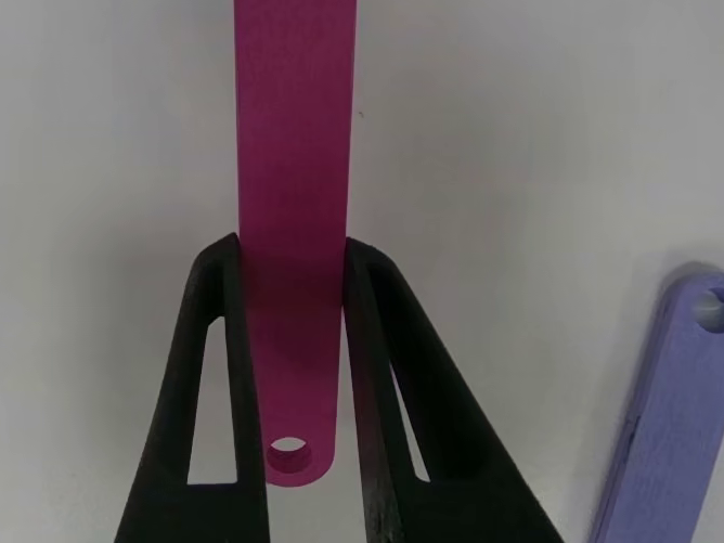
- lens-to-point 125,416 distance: 16.7 centimeters.
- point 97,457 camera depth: 16.6 centimeters.
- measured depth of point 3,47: 17.2 centimeters.
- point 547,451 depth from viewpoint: 17.6 centimeters.
